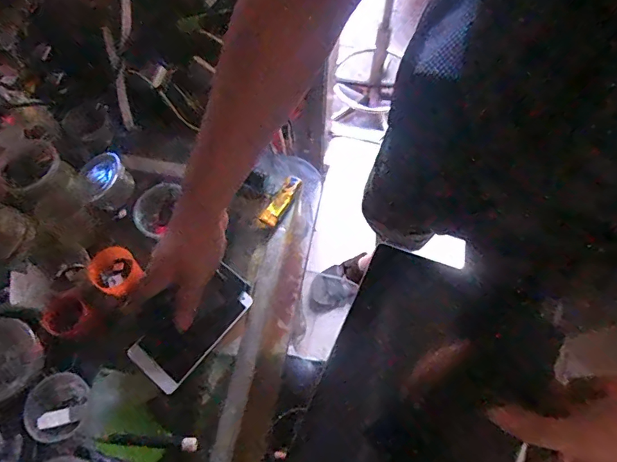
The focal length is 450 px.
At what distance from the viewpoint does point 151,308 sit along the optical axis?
21.43 inches

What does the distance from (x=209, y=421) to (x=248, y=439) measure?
0.05m

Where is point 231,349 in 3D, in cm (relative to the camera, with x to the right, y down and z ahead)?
(-9.4, 14.1, 54.9)

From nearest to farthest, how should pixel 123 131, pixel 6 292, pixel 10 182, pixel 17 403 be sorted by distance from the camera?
pixel 17 403 → pixel 6 292 → pixel 10 182 → pixel 123 131

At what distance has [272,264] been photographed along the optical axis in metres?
0.59

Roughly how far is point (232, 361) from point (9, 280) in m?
0.28

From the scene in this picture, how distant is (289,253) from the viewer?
59.7cm

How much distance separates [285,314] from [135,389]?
0.19 metres

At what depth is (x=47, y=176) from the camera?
23.15 inches

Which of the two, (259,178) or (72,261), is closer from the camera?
(72,261)

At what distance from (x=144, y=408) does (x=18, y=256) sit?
0.24m

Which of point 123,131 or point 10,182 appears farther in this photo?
point 123,131

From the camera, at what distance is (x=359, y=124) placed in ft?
6.31

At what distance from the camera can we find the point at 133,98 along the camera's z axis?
720 millimetres

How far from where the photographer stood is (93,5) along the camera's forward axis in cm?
73.1

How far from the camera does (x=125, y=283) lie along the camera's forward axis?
20.90 inches

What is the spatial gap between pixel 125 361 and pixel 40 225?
0.20 metres

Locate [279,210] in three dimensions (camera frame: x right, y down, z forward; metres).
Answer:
(-0.041, -0.028, 0.612)

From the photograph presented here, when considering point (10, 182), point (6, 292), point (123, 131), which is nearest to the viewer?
point (6, 292)

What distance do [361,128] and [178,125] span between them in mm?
1238

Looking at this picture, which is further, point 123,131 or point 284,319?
point 123,131

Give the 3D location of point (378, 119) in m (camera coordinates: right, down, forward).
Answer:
(0.294, -0.478, 1.926)

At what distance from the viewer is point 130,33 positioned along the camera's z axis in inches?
27.56
